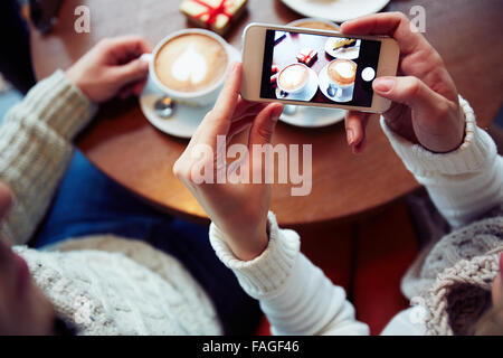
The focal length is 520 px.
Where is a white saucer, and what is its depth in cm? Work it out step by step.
Pixel: (181, 111)
Edge pixels: (150, 122), (240, 57)
Size in the image = √((240 - 150)² + (122 - 57)²) = 111 px
True size ≈ 12.6 cm
Distance from the camera = focal length × true size / size in the image = 520 × 12.6 / 111 = 59.0 cm
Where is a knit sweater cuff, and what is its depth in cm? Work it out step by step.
Pixel: (449, 160)
Edge pixels: (398, 154), (494, 145)
Size in the image = √((494 - 398)² + (154 - 145)²) = 96 px
True size ≈ 9.5 cm
Distance from the camera = focal length × true size / size in the image = 520 × 9.5 / 96 = 51.5 cm
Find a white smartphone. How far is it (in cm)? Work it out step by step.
Pixel: (315, 67)
Edge pixels: (243, 62), (396, 73)
Size in the image = √((396 - 243)² + (73 - 62)²) = 153 px
True size ≈ 13.8 cm
Distance from the camera = focal length × true size / size in the image = 520 × 13.8 / 153 = 46.9 cm
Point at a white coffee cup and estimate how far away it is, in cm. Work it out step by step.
Pixel: (189, 95)
Edge pixels: (157, 45), (217, 96)
Size in the image = √((217 - 157)² + (96 - 45)²) = 79 px
True size ≈ 8.5 cm
Distance from the camera = focal length × true size / size in the image = 520 × 8.5 / 79 = 55.9 cm
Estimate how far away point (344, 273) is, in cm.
64.3
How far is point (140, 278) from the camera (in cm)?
60.4
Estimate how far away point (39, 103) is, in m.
0.608
